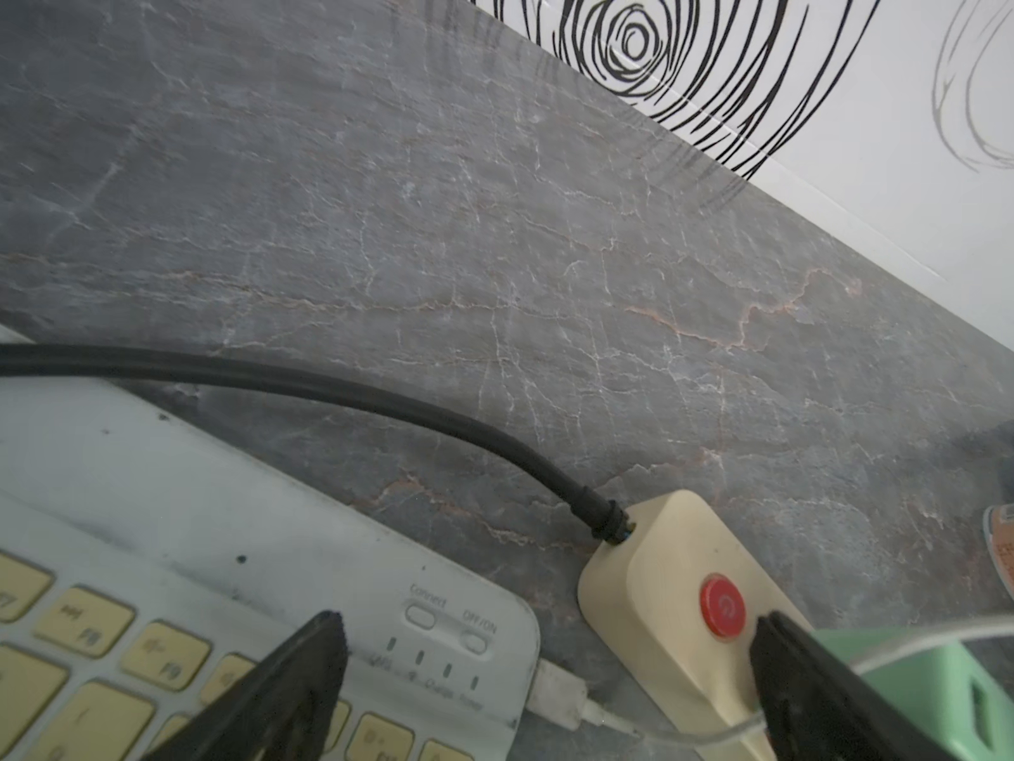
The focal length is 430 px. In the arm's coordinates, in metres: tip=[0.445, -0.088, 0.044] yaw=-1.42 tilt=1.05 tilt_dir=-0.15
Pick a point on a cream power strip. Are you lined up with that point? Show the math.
Cream power strip: pixel (676, 593)
Going straight down, the gripper lands at: (499, 628)
Gap right in the picture ≈ 0.045 m
Gap up in the picture ≈ 0.008 m
Picture right, in the arm's axes = (cos(yaw), sin(yaw)) = (cos(-1.42), sin(-1.42)) = (0.150, -0.989)
Picture up, in the arm's axes = (-sin(yaw), cos(yaw)) = (0.989, 0.150)
Move = gap right * picture right + gap up * picture up = 0.045 * (0.150, -0.989) + 0.008 * (0.989, 0.150) = (0.015, -0.043) m
New position = tip + move = (0.445, -0.088) + (0.015, -0.043) = (0.460, -0.131) m
Length of the move = sqrt(0.015^2 + (-0.043)^2) = 0.046 m
Lined up (within 0.02 m)? 0.046 >= 0.02, so no
